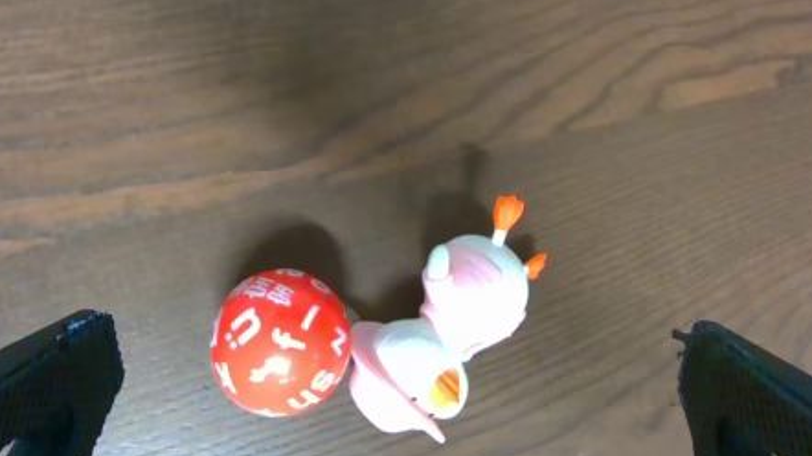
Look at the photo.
is the red ball on the gripper's right side
Answer yes or no.
Answer:
No
how far forward along the tool axis is the pink toy at pixel (410, 352) relative to the finger tips
Answer:
0.140 metres
How much do the fingers need to go left or right to get in line with the pink toy at pixel (410, 352)?
Answer:
0.008 metres right
How far is the red ball in front of your fingers, counting only the direction they point?
Answer:
0.118 metres
